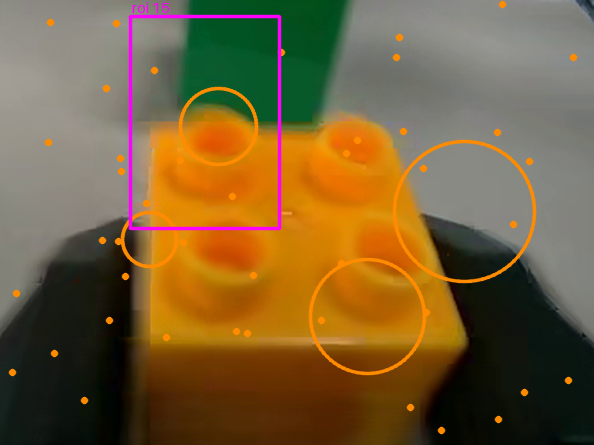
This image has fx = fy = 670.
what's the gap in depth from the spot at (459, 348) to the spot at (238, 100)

about 6.8 centimetres

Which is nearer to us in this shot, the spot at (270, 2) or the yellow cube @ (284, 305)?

the yellow cube @ (284, 305)

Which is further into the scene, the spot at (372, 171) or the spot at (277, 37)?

the spot at (277, 37)

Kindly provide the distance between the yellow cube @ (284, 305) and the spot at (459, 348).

about 1.8 centimetres

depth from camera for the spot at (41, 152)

about 12.1 centimetres

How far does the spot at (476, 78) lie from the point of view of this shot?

about 16.6 centimetres

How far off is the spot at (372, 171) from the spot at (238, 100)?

about 6.5 centimetres

